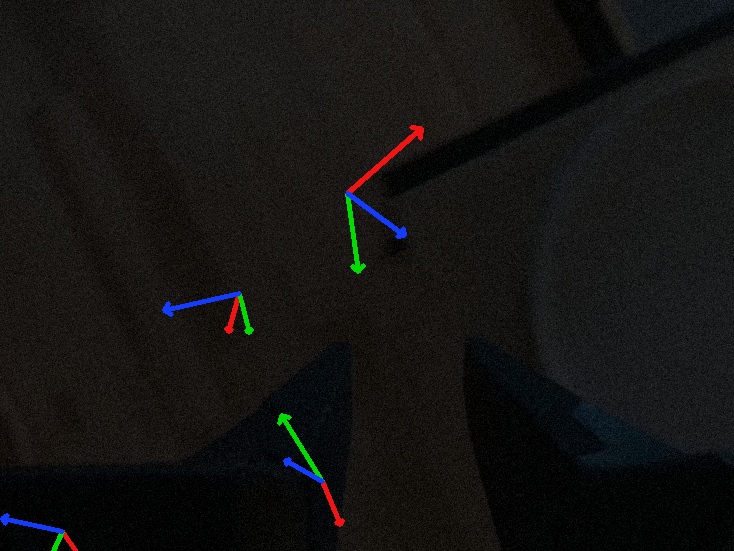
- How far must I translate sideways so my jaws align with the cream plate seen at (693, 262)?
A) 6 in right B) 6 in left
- A)
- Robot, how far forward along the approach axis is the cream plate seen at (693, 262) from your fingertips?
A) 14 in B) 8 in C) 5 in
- C)
